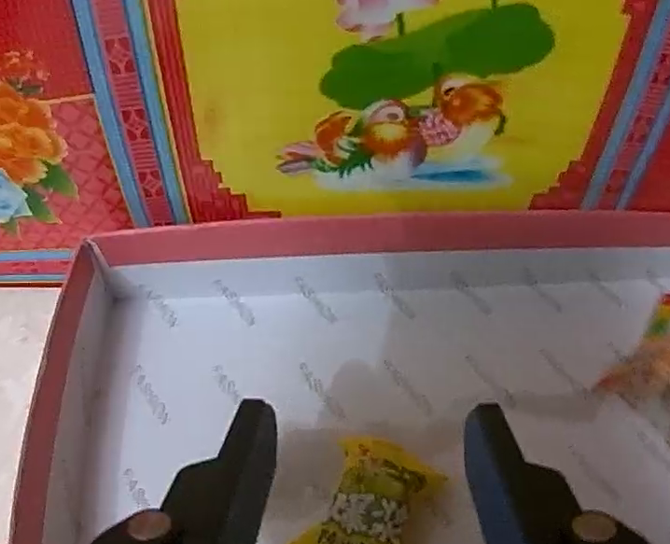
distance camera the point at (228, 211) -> Relative to the camera, the point at (228, 211) sits at a depth of 17.6 centimeters.
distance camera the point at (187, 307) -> Relative to the camera, the point at (187, 307) sits at a depth of 19.0 centimeters.
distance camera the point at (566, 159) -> Relative to the camera, the point at (566, 159) sits at a depth of 16.2 centimeters.
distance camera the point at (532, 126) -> Relative to the camera, the point at (532, 126) sits at a depth of 15.3 centimeters.
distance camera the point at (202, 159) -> Relative to the camera, the point at (202, 159) sits at a depth of 15.9 centimeters.
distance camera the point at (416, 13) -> Relative to the camera, the point at (416, 13) sits at a depth of 12.6 centimeters.
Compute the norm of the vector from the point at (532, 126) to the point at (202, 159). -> Straight-line distance, the point at (532, 126) to the point at (202, 159): 9.5 centimeters.
